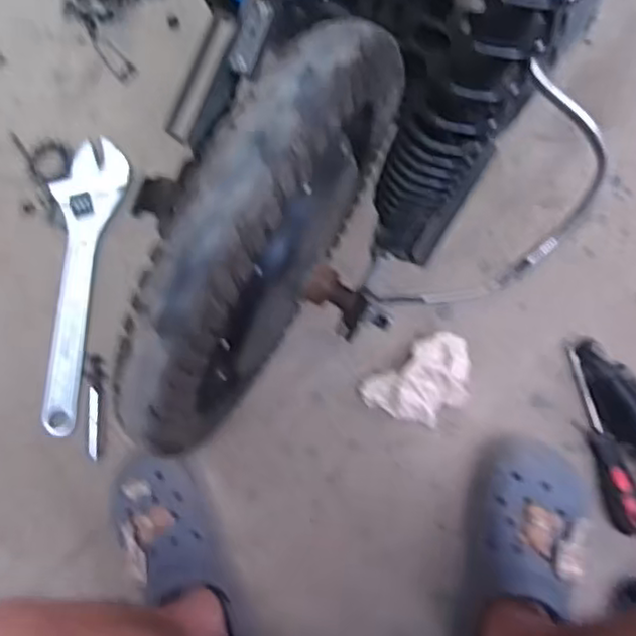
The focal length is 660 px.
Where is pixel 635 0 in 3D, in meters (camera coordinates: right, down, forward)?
(0.341, -0.349, 0.783)

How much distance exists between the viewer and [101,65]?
808 millimetres

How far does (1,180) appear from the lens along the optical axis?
0.785 meters

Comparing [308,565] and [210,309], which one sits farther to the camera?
[308,565]

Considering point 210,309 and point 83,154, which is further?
point 83,154

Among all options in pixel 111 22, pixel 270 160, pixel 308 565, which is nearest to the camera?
pixel 270 160

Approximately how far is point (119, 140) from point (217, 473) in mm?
411

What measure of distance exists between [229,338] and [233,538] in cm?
31.7

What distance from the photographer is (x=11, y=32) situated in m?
0.812

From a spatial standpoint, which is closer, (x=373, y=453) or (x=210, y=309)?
(x=210, y=309)

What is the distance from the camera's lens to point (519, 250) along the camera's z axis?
76.9cm

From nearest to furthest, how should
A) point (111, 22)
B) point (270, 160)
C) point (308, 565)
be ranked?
1. point (270, 160)
2. point (308, 565)
3. point (111, 22)

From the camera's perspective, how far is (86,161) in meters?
0.766

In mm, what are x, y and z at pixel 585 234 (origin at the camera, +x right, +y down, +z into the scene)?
(279, -90, 754)

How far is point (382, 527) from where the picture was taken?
72.9 cm

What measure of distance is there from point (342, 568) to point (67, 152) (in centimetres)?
58.5

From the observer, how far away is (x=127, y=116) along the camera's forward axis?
0.787 m

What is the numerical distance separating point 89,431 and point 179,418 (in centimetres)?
33.1

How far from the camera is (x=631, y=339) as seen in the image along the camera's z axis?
747mm

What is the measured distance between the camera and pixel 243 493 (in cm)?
71.9

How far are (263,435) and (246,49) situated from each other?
1.310ft

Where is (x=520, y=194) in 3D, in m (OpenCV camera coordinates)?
(0.218, -0.138, 0.770)

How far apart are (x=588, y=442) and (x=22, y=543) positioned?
2.105 feet
